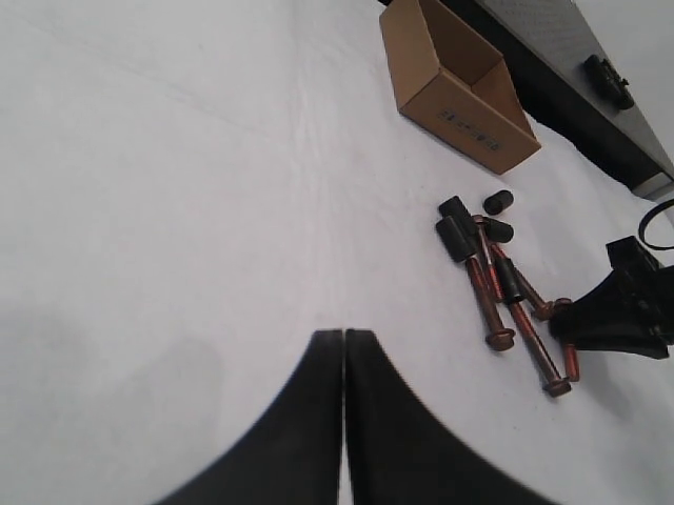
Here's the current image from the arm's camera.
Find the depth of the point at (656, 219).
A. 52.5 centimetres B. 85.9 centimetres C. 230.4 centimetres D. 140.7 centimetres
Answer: B
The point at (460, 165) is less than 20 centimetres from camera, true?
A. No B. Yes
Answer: A
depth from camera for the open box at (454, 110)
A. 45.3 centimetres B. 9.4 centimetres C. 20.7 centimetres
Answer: A
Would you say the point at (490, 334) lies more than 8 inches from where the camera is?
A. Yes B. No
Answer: A
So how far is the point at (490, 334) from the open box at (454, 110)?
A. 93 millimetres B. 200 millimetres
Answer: B
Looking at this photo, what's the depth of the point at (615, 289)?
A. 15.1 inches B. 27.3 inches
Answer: A
